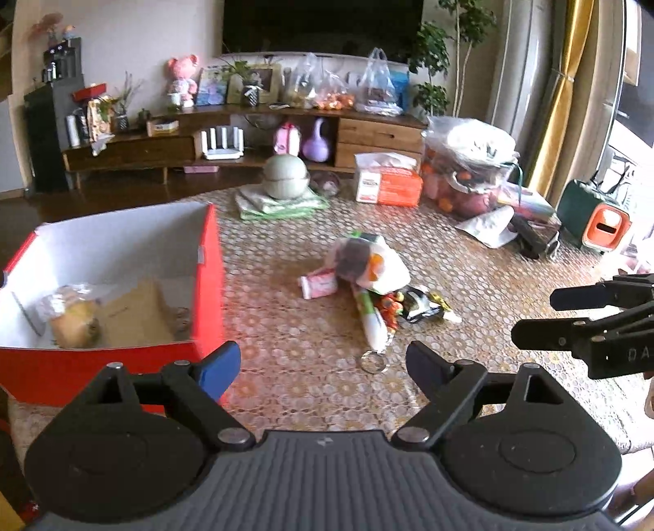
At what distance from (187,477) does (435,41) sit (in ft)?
5.941

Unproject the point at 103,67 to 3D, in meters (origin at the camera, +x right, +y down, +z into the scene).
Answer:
(-1.618, -1.504, 1.406)

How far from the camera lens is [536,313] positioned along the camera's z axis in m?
0.375

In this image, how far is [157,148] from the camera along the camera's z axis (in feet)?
5.059

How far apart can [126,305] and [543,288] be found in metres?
0.596

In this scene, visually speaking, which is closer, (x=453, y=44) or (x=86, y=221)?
(x=86, y=221)

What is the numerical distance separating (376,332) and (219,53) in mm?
1948

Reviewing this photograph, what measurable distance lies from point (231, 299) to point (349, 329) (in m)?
0.145

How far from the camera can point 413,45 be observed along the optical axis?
129.9 cm

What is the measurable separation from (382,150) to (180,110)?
1237 millimetres

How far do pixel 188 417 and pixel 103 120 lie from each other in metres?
2.356

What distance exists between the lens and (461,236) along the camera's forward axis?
1.728ft

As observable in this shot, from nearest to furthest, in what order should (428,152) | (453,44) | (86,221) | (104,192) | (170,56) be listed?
(86,221) → (428,152) → (453,44) → (170,56) → (104,192)

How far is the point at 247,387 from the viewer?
26.8 cm

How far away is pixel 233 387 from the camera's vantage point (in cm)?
26.6

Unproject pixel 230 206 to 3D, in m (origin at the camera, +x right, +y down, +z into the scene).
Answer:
(-0.174, -0.124, 0.544)

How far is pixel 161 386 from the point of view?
8.2 centimetres

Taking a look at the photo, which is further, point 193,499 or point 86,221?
point 86,221

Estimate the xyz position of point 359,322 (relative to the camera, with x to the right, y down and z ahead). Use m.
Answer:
(0.041, 0.057, 0.345)

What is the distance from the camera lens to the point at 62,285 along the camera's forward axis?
1.070 ft

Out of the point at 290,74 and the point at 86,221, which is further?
the point at 290,74

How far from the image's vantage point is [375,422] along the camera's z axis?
249 mm

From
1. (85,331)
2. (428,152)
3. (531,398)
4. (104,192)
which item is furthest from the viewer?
(104,192)
